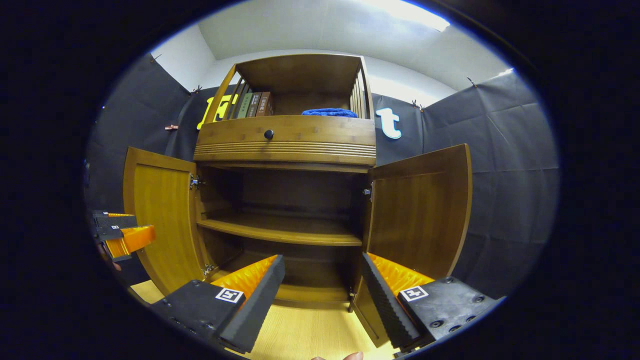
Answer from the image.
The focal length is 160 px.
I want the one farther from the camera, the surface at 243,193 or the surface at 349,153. the surface at 243,193
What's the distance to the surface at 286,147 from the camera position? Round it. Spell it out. forty centimetres
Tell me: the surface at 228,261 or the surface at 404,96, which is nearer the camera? the surface at 228,261
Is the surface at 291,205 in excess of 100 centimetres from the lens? nope
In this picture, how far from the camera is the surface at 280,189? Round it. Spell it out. seventy-four centimetres
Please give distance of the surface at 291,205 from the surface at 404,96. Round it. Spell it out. one hundred thirty-eight centimetres
